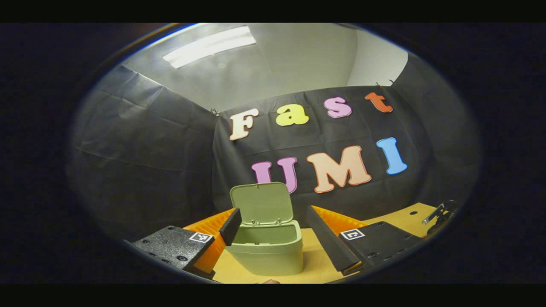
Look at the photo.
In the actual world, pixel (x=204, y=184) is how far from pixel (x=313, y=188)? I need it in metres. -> Roughly 0.764 m in a straight line.
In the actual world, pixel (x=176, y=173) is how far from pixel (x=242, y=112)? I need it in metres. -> Roughly 0.835 m in a straight line.
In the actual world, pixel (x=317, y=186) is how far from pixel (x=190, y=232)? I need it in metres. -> Roughly 0.770 m in a straight line.
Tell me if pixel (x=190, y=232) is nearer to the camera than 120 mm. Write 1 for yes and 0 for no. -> 1
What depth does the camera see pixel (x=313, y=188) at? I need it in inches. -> 29.9 in.
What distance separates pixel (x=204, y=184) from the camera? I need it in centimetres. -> It's roughly 89.2 cm from the lens.
